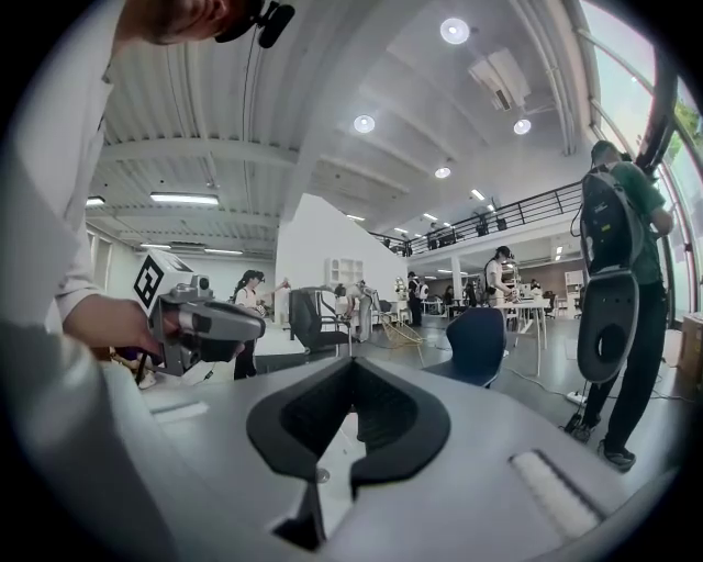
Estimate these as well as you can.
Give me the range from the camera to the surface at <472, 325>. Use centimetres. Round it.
The camera is 98 centimetres from the surface at <472, 325>.
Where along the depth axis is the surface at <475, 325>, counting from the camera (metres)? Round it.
That's 0.96 metres.
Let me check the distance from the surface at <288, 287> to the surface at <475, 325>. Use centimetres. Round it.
Around 280 centimetres, point to point.
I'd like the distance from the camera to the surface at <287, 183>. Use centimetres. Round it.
It's about 221 centimetres away.
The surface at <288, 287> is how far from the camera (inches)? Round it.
That's 113 inches.
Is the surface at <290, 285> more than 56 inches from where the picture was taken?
yes
